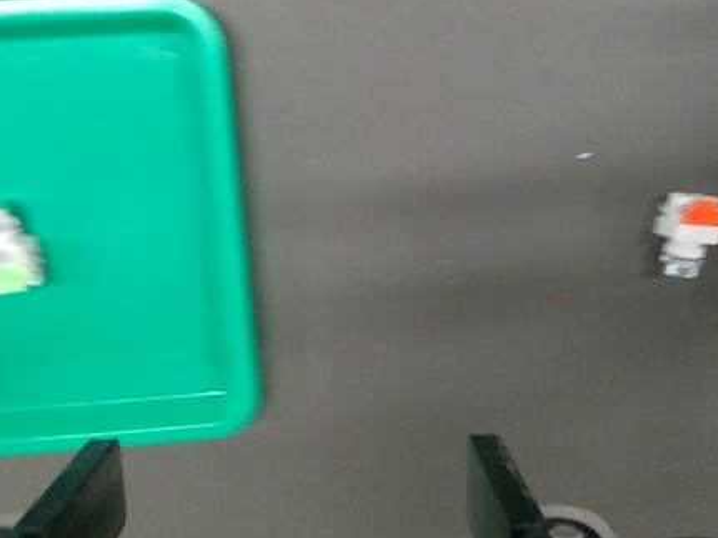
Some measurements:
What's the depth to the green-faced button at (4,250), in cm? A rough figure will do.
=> About 45 cm
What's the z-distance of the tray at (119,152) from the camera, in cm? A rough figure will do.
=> About 46 cm
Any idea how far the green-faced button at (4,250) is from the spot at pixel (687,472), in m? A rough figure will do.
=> About 0.61 m
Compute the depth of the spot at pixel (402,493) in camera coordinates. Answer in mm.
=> About 583 mm
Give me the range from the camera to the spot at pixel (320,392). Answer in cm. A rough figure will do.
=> About 54 cm
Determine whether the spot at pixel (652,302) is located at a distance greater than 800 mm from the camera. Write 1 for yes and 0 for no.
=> 0
